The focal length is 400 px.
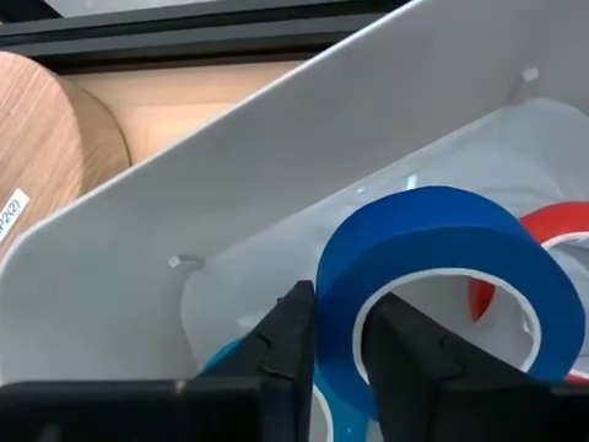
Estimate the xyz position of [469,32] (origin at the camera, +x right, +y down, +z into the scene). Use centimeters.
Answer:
(4.4, -4.7, 9.8)

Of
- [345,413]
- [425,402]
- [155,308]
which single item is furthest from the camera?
[155,308]

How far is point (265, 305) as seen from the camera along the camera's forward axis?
0.525 ft

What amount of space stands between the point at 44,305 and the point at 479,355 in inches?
4.10

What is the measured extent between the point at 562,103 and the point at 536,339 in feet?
0.299

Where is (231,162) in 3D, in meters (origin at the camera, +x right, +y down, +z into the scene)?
(-0.018, -0.016, 0.112)

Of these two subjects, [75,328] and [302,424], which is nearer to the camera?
[302,424]

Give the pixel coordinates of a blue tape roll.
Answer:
(441, 276)

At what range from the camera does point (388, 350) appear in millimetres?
80

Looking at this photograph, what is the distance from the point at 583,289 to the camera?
5.01 inches

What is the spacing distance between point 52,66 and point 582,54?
0.743 feet

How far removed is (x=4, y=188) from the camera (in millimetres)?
167

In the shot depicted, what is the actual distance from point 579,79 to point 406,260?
0.102m

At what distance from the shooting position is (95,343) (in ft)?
0.379

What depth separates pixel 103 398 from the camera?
0.036 metres

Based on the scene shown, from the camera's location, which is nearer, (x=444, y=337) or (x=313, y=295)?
(x=444, y=337)

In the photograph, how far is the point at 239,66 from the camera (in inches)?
7.10

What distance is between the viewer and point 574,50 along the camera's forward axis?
0.408 feet
